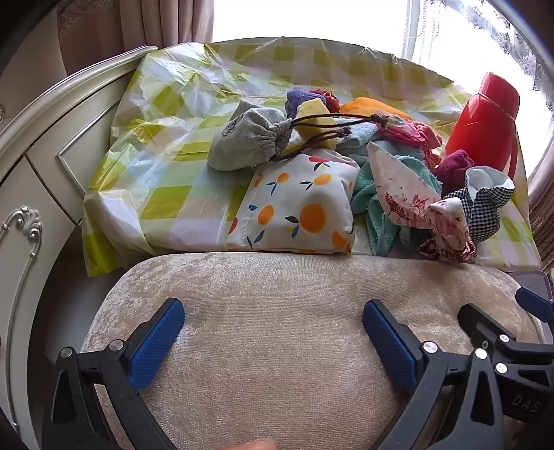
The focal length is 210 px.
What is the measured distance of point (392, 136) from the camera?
8.02 inches

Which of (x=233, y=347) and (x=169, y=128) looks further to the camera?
(x=169, y=128)

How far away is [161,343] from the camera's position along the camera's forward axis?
0.080 meters

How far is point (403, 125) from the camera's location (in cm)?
19.8

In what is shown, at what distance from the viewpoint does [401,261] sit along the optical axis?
5.28 inches

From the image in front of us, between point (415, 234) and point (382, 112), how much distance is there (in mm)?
162

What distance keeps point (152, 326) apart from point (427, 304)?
152 mm

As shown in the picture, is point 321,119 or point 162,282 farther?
point 321,119

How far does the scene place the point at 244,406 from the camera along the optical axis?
6.8 centimetres

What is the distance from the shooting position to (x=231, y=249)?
182 mm

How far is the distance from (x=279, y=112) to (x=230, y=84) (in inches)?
13.12

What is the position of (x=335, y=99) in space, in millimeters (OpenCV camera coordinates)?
(118, -262, 328)

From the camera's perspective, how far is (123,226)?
0.191 m

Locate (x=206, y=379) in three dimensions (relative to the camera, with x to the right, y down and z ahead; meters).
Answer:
(-0.030, 0.063, 0.077)

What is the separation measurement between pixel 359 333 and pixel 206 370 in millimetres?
76

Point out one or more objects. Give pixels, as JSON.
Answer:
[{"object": "cream cabinet", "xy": [37, 180]}]

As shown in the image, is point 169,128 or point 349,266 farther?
point 169,128

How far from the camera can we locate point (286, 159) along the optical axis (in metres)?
0.196
